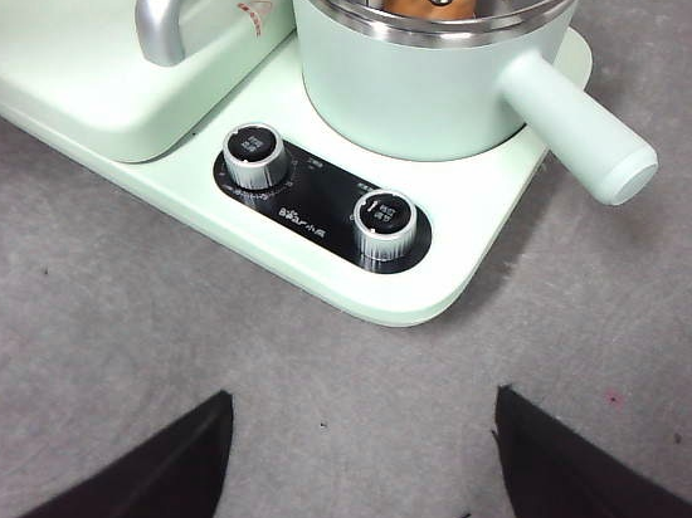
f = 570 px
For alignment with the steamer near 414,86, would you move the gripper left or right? Right
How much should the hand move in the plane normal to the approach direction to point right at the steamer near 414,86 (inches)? 1.0 in to the right, 2.2 in up
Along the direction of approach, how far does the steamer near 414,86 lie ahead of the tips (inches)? 7.7 in
